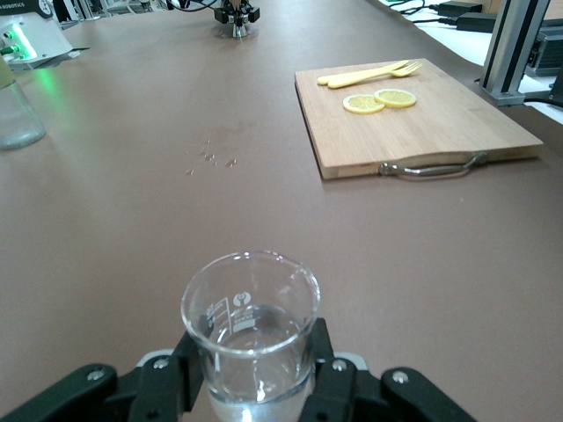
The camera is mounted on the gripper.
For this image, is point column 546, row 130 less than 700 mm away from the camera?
Yep
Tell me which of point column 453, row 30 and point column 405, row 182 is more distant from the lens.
Point column 453, row 30
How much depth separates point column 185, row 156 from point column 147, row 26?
~770 mm
